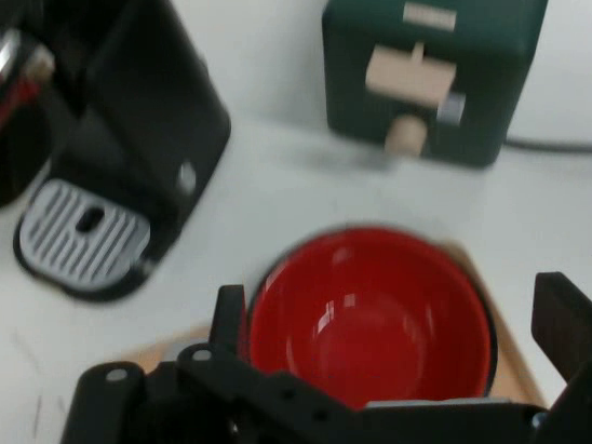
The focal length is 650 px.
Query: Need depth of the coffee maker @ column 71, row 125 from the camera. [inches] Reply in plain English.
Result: The coffee maker @ column 71, row 125 has a depth from the camera of 14.7 in.
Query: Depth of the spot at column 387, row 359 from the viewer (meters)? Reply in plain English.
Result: The spot at column 387, row 359 appears at a camera distance of 0.451 m.
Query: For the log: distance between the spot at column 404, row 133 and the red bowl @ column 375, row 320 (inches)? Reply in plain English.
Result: The actual distance between the spot at column 404, row 133 and the red bowl @ column 375, row 320 is close to 5.3 in.
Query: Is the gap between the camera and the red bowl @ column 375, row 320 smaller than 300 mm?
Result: no
